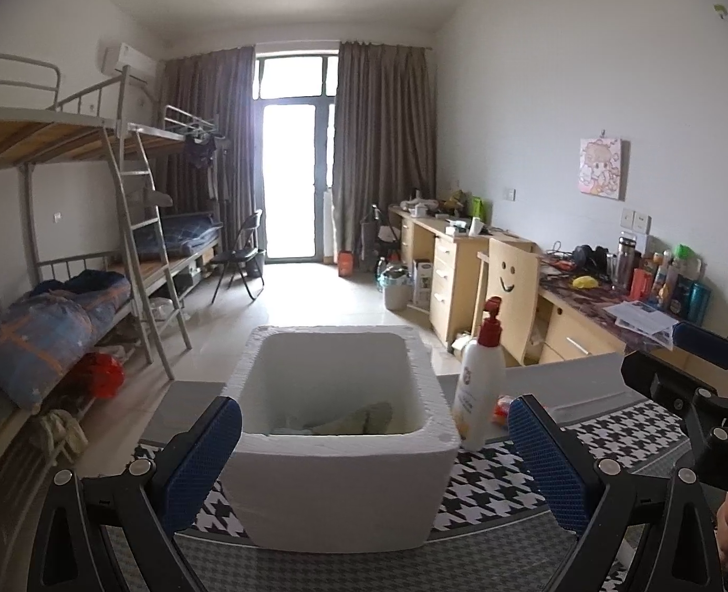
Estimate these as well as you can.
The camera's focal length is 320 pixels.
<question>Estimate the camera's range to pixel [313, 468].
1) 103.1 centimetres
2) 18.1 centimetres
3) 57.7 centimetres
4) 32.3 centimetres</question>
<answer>2</answer>
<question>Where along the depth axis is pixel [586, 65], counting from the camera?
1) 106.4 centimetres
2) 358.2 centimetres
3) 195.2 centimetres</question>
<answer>1</answer>
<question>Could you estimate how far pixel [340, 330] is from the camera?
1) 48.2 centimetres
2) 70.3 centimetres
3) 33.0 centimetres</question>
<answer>3</answer>
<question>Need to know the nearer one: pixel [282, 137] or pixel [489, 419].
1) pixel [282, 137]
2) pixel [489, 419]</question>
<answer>2</answer>
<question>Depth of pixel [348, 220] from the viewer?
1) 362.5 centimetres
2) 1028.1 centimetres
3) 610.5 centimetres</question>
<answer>1</answer>
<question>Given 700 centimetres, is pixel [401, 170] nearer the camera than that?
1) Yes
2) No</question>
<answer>1</answer>
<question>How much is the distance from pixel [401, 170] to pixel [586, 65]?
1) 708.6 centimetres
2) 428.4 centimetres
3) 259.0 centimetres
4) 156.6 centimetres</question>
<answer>3</answer>
